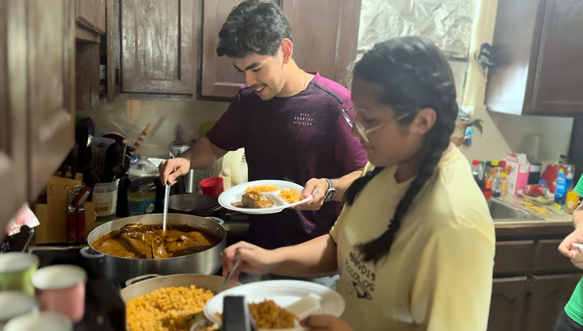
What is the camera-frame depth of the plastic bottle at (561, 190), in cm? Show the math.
Edges: (562, 168), (559, 208)
Actual size parallel to the image plane: about 21.7 cm
Size in the image = sqrt((562 - 559)^2 + (208 - 168)^2) = 40 px
Focal length: about 470 px
Depth = focal length * actual size / size in the image = 470 * 21.7 / 40 = 255.0 cm
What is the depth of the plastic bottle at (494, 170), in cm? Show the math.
Edges: (495, 159), (493, 178)
Actual size parallel to the image plane: about 10.8 cm
Size in the image = sqrt((495 - 493)^2 + (178 - 159)^2) = 19 px
Depth = focal length * actual size / size in the image = 470 * 10.8 / 19 = 267.2 cm
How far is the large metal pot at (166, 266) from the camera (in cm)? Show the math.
Edges: (80, 253), (226, 236)
Actual size parallel to the image plane: about 38.0 cm
Size in the image = sqrt((226 - 80)^2 + (253 - 236)^2) = 147 px
Depth = focal length * actual size / size in the image = 470 * 38.0 / 147 = 121.5 cm
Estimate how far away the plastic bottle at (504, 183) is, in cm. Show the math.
Edges: (504, 171), (503, 195)
Actual size parallel to the image plane: about 13.4 cm
Size in the image = sqrt((504 - 503)^2 + (195 - 171)^2) = 24 px
Depth = focal length * actual size / size in the image = 470 * 13.4 / 24 = 262.4 cm
